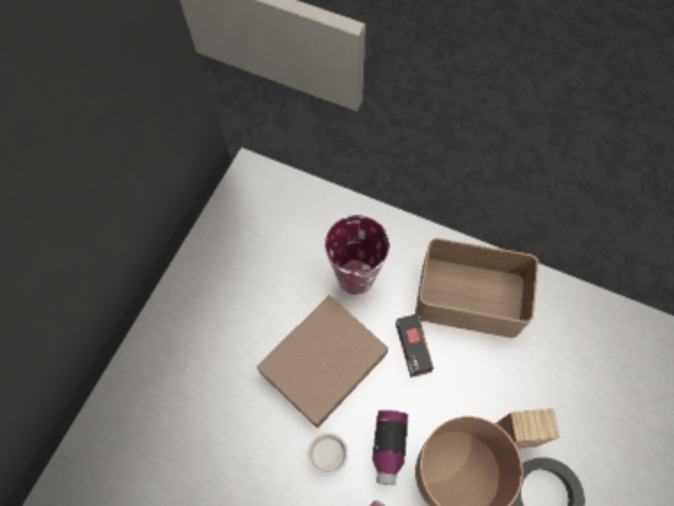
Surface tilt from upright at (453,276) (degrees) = 90
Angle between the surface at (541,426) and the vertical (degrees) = 90
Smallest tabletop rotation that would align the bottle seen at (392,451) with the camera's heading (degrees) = 10
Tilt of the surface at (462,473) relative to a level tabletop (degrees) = 0
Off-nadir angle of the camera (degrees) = 25
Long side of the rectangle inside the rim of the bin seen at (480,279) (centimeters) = 17.1
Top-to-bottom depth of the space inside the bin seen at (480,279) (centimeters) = 7.6
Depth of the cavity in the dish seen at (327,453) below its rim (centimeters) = 1.9
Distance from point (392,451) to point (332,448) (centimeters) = 10.1
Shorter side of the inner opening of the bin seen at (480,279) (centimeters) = 11.1
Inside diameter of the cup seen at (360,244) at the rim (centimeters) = 9.5
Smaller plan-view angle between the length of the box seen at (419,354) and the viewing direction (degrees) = 11
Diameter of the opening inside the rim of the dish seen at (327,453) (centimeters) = 5.4
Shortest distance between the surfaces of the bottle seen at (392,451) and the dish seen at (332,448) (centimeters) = 3.4
